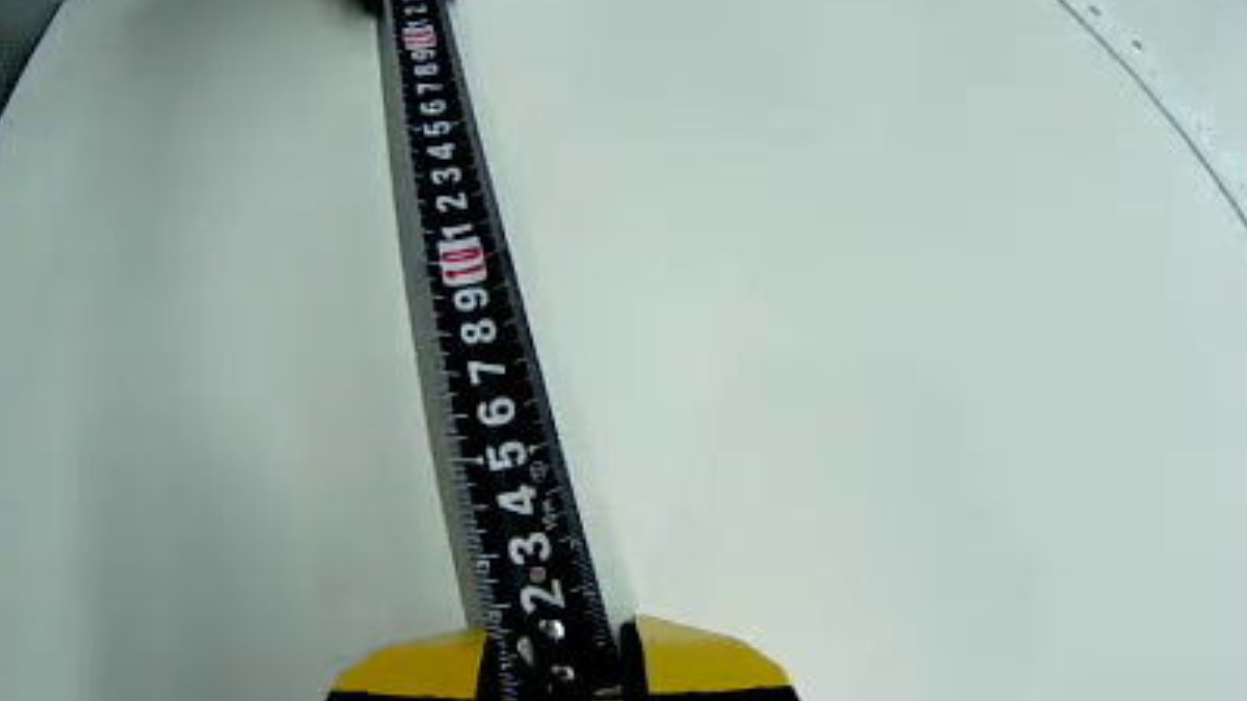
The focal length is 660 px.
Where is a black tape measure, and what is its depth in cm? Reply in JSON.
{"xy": [522, 543], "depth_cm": 12.8}
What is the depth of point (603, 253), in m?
0.175
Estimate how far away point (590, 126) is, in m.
0.201
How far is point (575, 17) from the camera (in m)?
0.233
